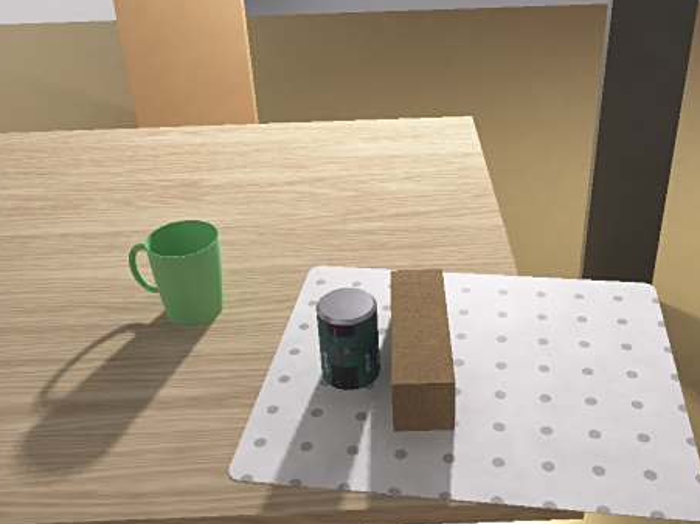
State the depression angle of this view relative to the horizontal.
33°
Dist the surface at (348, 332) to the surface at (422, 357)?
0.09 meters
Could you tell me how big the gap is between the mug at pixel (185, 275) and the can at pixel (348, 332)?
0.19 meters
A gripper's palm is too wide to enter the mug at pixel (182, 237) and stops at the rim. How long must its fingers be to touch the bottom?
0.12 meters
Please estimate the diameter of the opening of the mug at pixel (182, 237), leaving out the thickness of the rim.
0.10 meters
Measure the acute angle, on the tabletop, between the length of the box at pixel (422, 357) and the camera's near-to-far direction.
4°
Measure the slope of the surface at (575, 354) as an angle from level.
0°
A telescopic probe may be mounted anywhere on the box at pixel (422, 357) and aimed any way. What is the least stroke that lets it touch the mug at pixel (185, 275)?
0.24 meters
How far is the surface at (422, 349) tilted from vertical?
90°
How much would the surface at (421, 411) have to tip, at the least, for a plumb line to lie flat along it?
0°
